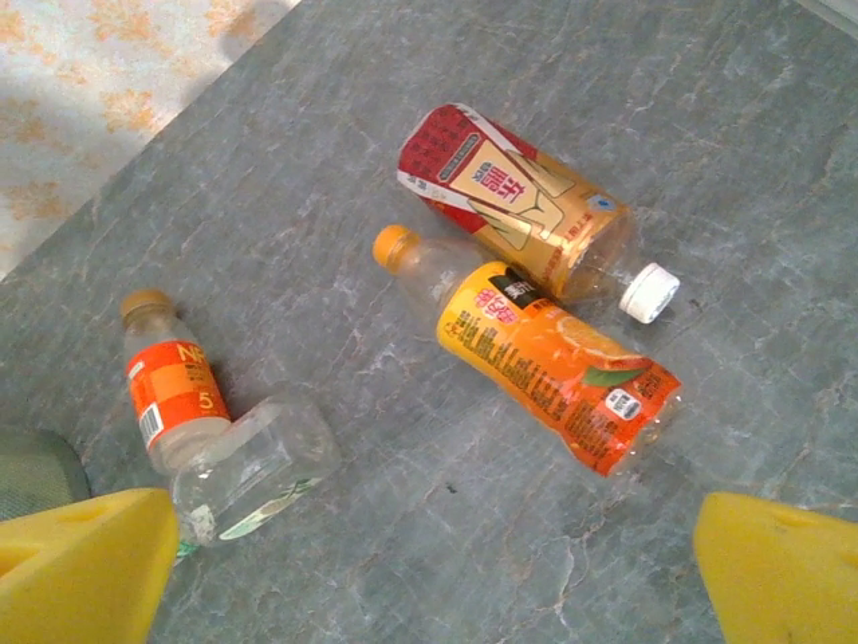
In Hebrew reading order, which of the orange-labelled bottle at column 168, row 396 or the orange-juice bottle at column 550, row 362 would be read first? the orange-juice bottle
Which horizontal direction in the camera image points from the orange-labelled bottle at column 168, row 396 toward the orange-juice bottle at column 550, row 362: left or right? right
For a person facing the camera, which one is on their left, the red-and-gold bottle at column 516, row 201 or the green-capped bottle at column 255, row 463? the red-and-gold bottle
Counting pixel rows from the top of the image, which of the green-capped bottle at column 255, row 463 or the orange-juice bottle at column 550, row 362 has the lower row index? the orange-juice bottle
Is this statement true or false: the red-and-gold bottle at column 516, row 201 is not to the left of the green-capped bottle at column 255, row 463? true
